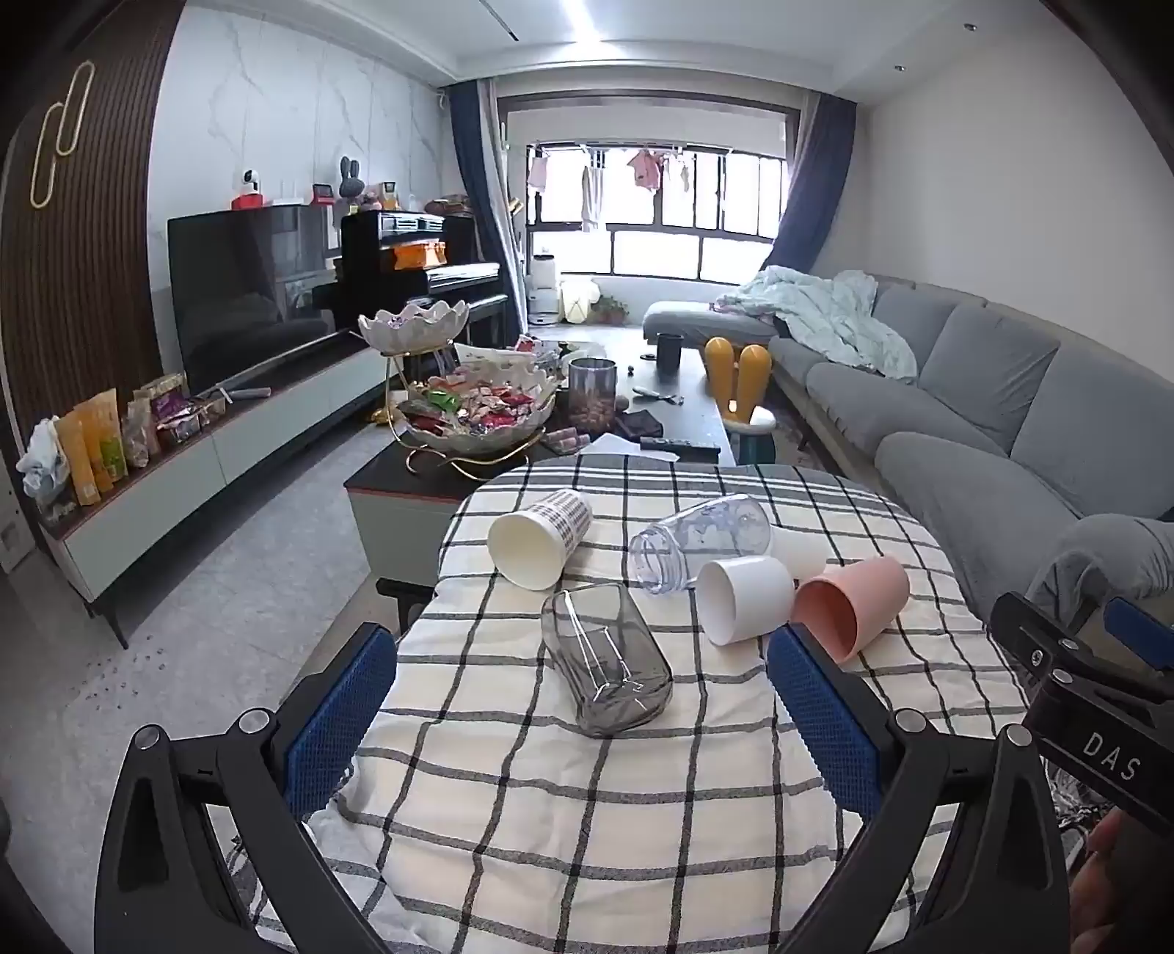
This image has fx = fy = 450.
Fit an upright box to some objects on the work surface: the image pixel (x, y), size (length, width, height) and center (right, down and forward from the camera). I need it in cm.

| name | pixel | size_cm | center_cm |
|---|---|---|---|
| gray transparent cup | [618, 678] | [11.8, 6.6, 4.7] | [0.9, 12.7, 30.4] |

